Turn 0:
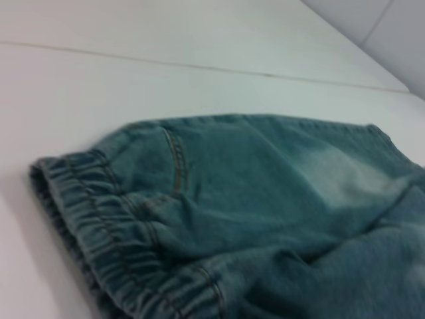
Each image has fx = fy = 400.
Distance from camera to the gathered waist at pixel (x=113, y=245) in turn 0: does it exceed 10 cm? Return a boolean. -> True
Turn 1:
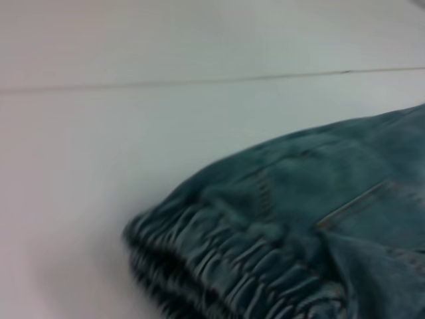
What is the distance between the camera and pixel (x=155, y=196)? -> 28.2 cm
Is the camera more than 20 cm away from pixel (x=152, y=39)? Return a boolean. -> True
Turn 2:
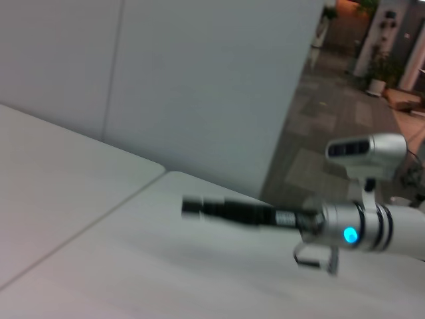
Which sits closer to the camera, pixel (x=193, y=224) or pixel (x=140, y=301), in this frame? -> Pixel (x=140, y=301)
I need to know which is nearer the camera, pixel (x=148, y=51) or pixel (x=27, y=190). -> Pixel (x=27, y=190)
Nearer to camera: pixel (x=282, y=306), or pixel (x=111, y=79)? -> Pixel (x=282, y=306)
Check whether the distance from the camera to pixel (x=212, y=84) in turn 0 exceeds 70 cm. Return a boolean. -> False
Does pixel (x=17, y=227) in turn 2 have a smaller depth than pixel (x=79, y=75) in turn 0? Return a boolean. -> False
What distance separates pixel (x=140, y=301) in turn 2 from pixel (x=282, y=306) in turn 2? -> 19.1 cm
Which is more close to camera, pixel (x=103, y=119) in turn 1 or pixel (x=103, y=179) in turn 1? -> Pixel (x=103, y=179) in turn 1
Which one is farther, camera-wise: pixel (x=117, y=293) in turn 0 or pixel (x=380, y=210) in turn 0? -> Pixel (x=380, y=210) in turn 0
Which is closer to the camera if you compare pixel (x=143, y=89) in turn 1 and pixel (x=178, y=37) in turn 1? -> Pixel (x=143, y=89) in turn 1
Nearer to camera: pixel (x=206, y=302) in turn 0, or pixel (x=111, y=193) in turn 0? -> Pixel (x=206, y=302) in turn 0
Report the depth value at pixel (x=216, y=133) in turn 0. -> 36.0 cm
